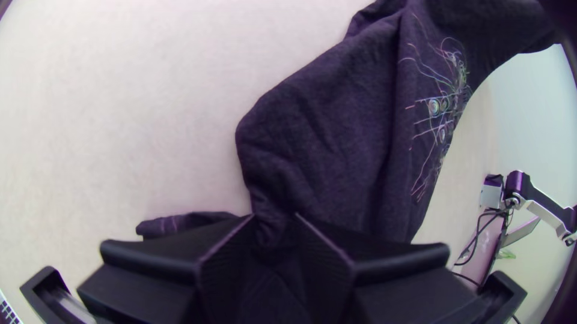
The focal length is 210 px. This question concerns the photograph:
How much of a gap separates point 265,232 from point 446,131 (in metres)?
0.19

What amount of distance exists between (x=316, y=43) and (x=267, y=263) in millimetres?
158

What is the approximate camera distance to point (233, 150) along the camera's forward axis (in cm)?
11.9

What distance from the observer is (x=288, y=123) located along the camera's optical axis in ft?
0.38

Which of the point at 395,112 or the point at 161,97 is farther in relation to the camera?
the point at 395,112

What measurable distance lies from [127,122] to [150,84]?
2.6 centimetres

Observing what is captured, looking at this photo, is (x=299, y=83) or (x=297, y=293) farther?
(x=297, y=293)

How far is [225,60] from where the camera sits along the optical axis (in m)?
0.11

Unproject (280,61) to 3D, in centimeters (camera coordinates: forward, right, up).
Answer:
(12.3, 0.4, 6.8)

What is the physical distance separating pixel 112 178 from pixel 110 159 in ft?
0.04

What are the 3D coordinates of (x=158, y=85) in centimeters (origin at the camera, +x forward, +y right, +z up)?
(10.1, -6.7, 4.7)

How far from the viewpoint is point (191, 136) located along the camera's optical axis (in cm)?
11.0

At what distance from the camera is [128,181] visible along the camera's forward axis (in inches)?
3.97

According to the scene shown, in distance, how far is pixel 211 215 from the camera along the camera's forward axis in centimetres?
11.2

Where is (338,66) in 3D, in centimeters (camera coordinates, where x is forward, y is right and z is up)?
(12.0, 4.2, 6.5)

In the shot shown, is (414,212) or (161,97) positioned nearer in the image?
(161,97)

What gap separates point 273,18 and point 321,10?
4.6cm

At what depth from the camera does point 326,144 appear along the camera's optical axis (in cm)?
12.4

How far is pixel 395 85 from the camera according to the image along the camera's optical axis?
0.14 metres

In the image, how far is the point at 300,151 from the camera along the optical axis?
0.387ft
